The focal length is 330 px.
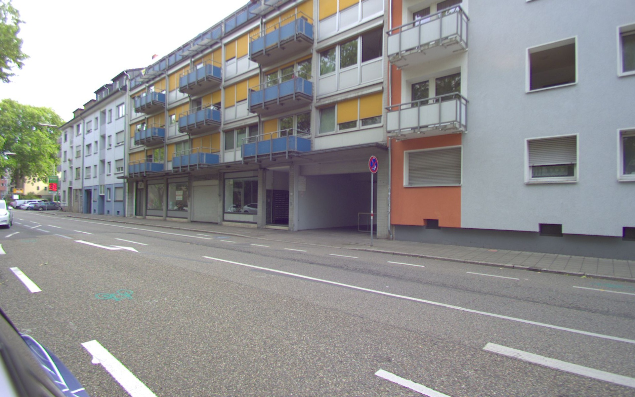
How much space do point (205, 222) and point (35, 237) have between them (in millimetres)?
9726

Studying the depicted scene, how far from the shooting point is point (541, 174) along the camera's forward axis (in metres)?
10.1

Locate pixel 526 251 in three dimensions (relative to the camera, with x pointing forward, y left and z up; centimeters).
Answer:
(995, -645, -160)

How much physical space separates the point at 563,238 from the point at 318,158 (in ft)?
31.9

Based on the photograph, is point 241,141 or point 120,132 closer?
point 241,141

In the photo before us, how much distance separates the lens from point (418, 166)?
1270 centimetres

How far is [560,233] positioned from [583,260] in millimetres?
1379

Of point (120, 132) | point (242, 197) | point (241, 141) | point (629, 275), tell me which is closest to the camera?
point (629, 275)

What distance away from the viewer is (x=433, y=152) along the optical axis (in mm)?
12312

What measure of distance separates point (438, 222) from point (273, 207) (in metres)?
9.87

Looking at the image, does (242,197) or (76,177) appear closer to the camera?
(242,197)

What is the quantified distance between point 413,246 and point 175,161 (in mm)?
17512

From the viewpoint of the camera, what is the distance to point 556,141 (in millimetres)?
9847

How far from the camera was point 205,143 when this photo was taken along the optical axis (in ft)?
75.3

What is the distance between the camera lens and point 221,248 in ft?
37.5

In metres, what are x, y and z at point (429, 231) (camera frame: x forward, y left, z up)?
(12.21, -4.32, -1.24)

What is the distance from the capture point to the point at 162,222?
82.7ft

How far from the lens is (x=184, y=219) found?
2465 centimetres

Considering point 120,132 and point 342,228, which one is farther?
point 120,132

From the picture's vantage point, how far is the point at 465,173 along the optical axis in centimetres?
1123

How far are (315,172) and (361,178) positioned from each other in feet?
15.3

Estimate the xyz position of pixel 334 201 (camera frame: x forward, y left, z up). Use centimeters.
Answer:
(1963, -130, -26)

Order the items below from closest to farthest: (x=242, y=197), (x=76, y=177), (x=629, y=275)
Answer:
(x=629, y=275) → (x=242, y=197) → (x=76, y=177)
